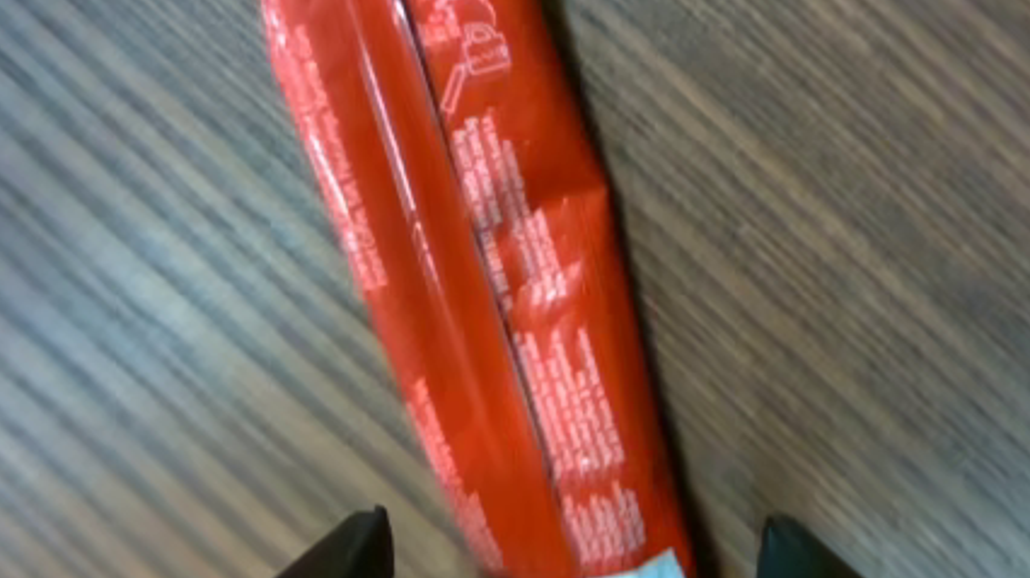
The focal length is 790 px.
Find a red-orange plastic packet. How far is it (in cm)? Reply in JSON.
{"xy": [412, 49], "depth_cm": 8.6}
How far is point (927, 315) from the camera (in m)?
0.090
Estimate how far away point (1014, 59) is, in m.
0.082
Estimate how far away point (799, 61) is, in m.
0.087
